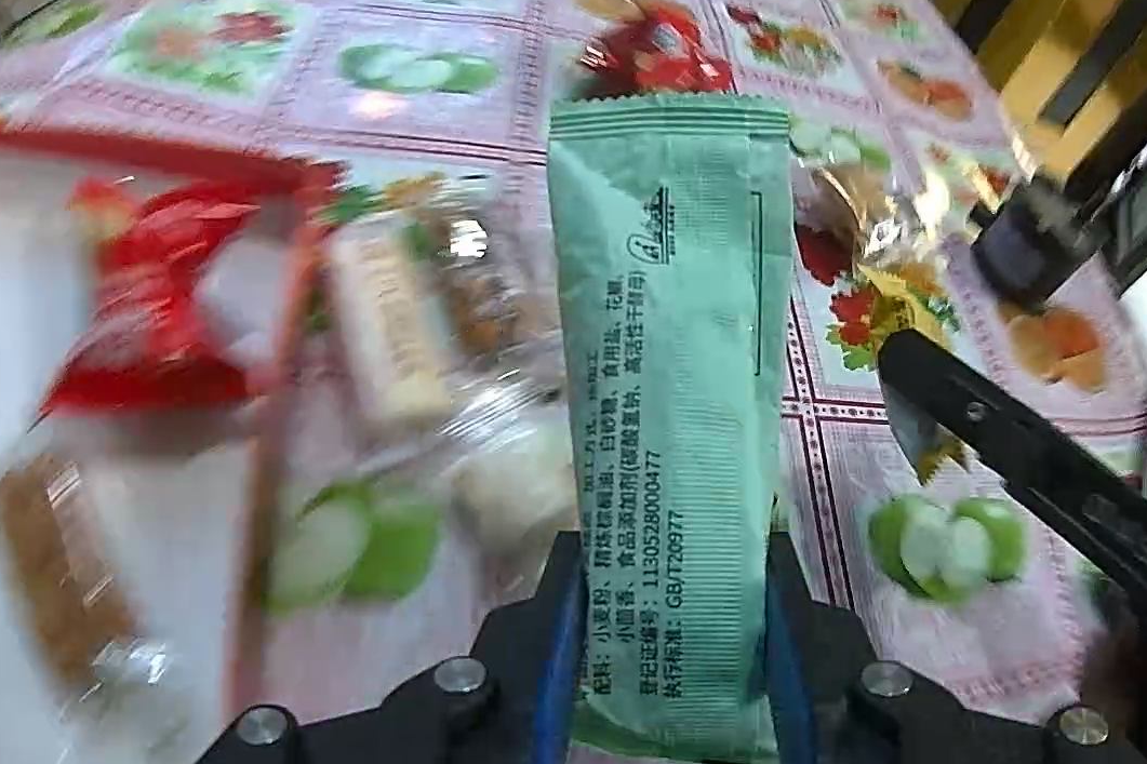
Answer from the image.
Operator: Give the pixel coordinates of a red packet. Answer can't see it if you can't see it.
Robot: (147, 292)
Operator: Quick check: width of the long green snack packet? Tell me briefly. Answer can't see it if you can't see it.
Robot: About 4 centimeters across.
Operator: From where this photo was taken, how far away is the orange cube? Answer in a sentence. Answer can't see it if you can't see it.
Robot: can't see it
